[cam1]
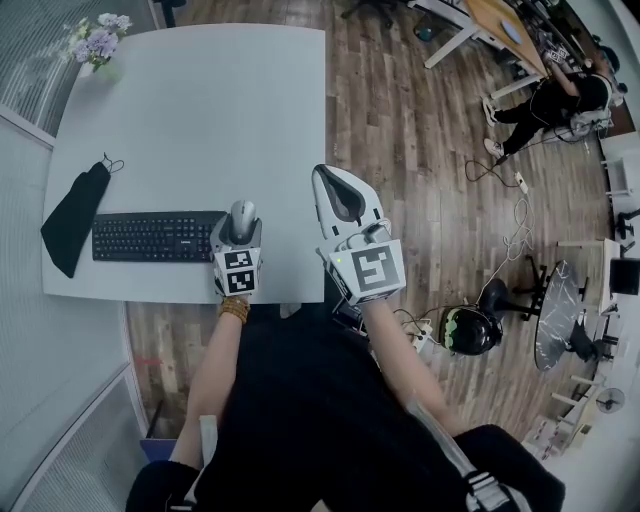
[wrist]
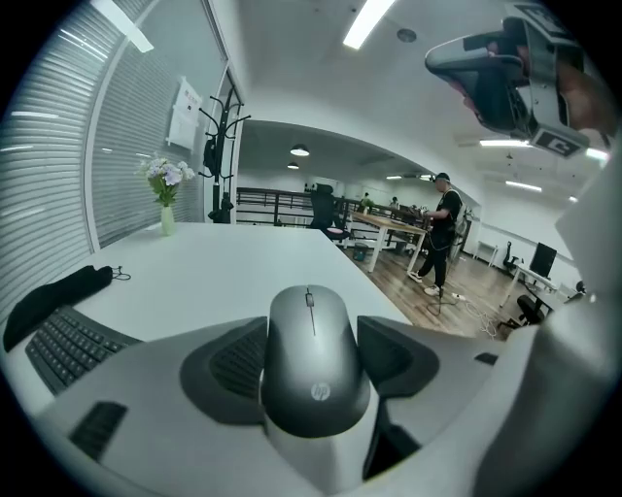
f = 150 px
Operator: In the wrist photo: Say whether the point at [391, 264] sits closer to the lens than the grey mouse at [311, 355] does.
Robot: No.
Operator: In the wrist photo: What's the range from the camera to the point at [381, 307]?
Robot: Approximately 0.29 metres.
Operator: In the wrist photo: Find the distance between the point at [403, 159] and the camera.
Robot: Approximately 2.63 metres.
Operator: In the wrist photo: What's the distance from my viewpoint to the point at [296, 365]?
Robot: Approximately 0.07 metres.
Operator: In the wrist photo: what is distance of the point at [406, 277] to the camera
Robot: Approximately 2.07 metres.
